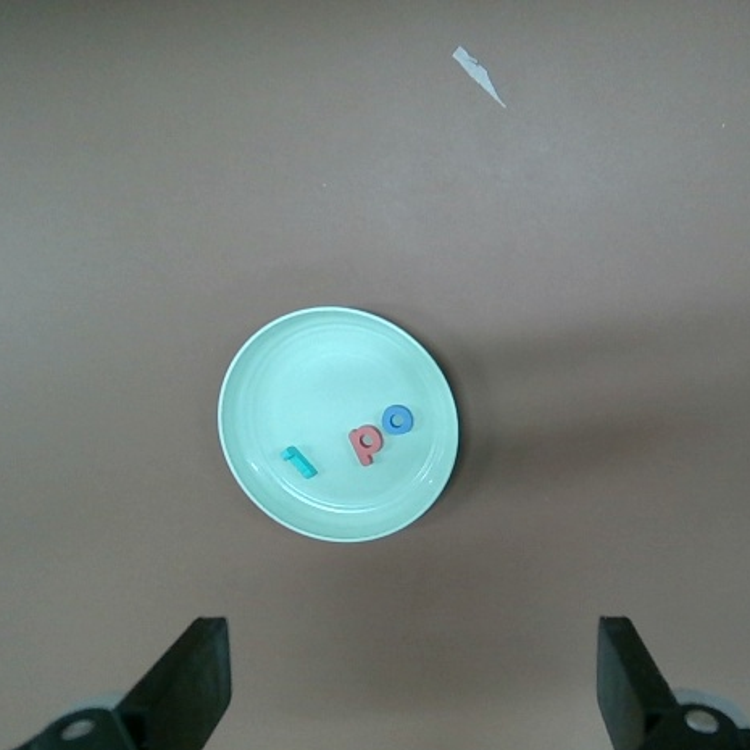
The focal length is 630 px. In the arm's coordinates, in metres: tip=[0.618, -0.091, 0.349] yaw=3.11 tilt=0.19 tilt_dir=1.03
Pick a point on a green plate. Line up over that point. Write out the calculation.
Green plate: at (281, 379)
Spot straight below the gripper: (483, 359)
Gap right in the picture: about -0.169 m
Gap up in the picture: about -0.016 m
Picture right, in the arm's axes = (cos(yaw), sin(yaw)) = (cos(3.11), sin(3.11)) = (-1.000, 0.032)
Picture up, in the arm's axes = (-sin(yaw), cos(yaw)) = (-0.032, -1.000)
Move = gap right * picture right + gap up * picture up = -0.169 * (-1.000, 0.032) + (-0.016) * (-0.032, -1.000) = (0.170, 0.011) m
Target = tip + move = (0.618, -0.091) + (0.170, 0.011) = (0.788, -0.080) m
Distance to move = sqrt(0.170^2 + 0.011^2) = 0.170 m
Lined up already (within 0.02 m)? 0.170 >= 0.02, so no
